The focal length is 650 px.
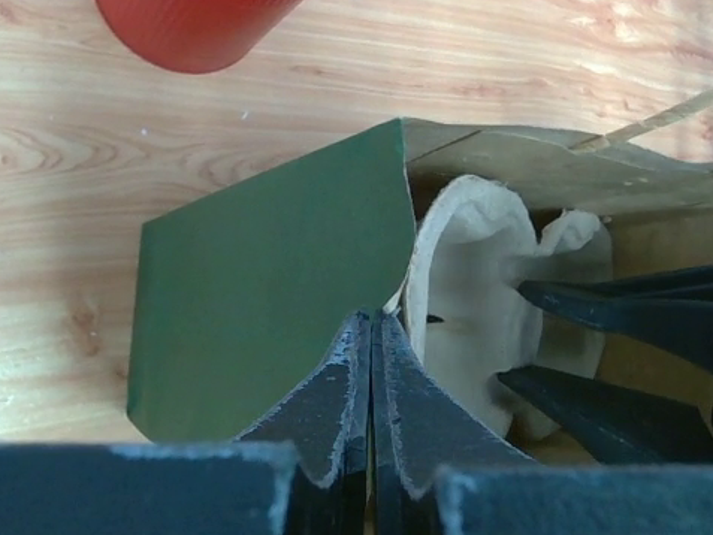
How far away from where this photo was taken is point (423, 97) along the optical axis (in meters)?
0.482

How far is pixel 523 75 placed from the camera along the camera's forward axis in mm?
533

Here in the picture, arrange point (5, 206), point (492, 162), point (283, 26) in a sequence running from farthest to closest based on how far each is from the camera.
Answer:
point (283, 26)
point (5, 206)
point (492, 162)

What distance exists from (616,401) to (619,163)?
0.084 metres

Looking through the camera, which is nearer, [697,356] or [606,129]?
[697,356]

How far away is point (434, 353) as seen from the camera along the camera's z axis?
252mm

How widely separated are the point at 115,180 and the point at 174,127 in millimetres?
47

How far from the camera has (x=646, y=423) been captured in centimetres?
21.5

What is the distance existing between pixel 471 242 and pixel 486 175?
0.096ft

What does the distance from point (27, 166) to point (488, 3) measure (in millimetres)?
368

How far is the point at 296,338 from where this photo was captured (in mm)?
200

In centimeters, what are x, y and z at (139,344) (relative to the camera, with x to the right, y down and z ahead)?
(-11.7, 4.2, 35.5)

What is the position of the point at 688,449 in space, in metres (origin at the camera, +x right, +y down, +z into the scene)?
(0.106, 0.058, 0.202)

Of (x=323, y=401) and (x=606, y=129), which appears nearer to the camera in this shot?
(x=323, y=401)

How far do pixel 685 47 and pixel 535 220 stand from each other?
0.508 m

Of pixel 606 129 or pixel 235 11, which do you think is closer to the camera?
pixel 235 11

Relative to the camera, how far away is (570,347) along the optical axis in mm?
266

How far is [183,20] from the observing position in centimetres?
32.6

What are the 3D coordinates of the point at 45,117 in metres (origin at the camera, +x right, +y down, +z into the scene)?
(-0.170, -0.083, 0.357)

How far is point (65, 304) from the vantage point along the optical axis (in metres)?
0.357

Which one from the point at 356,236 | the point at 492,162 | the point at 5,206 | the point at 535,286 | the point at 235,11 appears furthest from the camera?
the point at 5,206

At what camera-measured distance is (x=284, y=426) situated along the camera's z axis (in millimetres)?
85

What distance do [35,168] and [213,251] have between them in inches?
5.86
